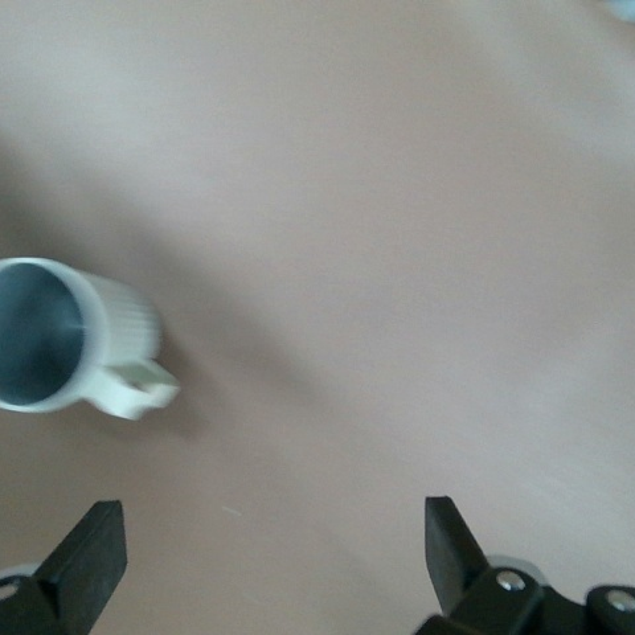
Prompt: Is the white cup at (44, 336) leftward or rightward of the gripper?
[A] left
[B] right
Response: A

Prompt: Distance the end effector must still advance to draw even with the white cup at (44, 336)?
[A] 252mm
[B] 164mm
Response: B

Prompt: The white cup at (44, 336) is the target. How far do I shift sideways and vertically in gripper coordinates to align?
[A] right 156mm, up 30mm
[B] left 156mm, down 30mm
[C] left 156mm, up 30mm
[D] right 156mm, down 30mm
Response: C

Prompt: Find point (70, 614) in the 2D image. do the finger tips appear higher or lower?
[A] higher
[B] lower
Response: A

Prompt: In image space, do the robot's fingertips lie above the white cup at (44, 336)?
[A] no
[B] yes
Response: A

